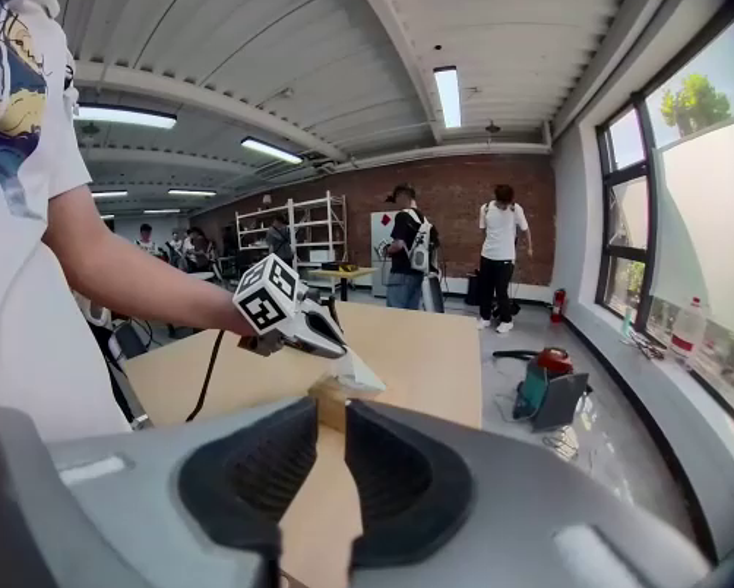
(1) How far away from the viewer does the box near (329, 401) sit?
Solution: 0.37 metres
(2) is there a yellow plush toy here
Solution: No
